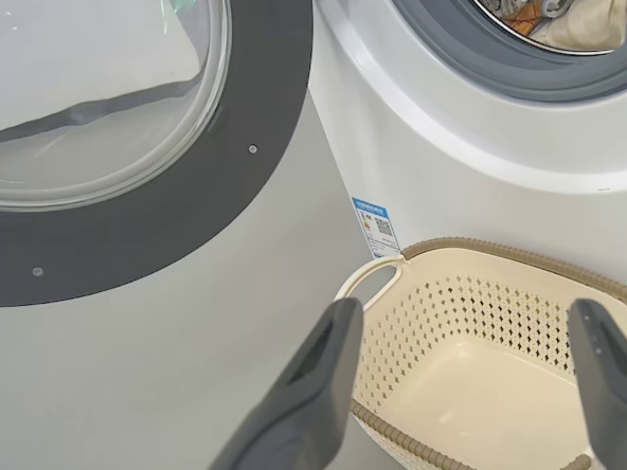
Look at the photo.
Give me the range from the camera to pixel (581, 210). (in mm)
399
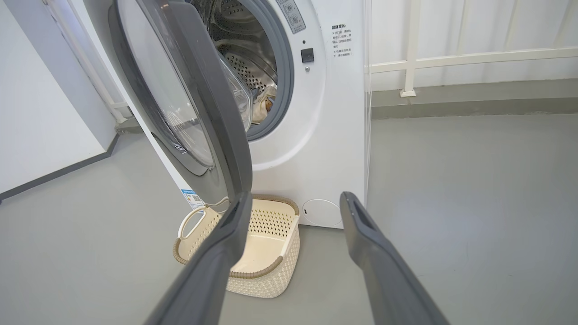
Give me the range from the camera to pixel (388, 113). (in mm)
1111
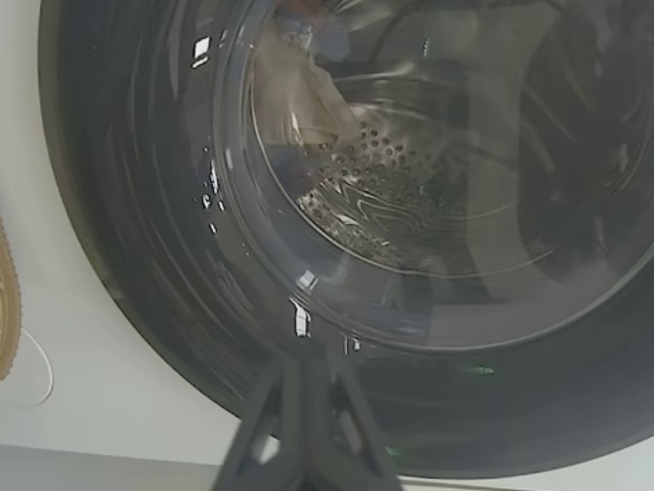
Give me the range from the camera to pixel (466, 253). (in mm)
437
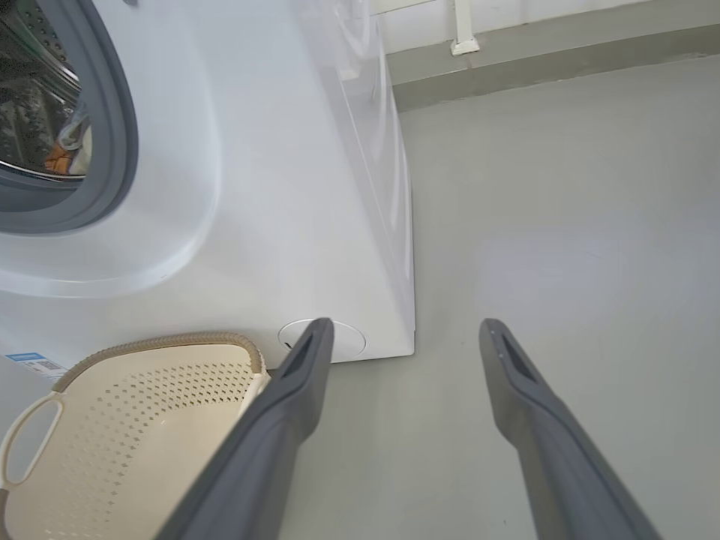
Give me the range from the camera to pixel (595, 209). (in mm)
552
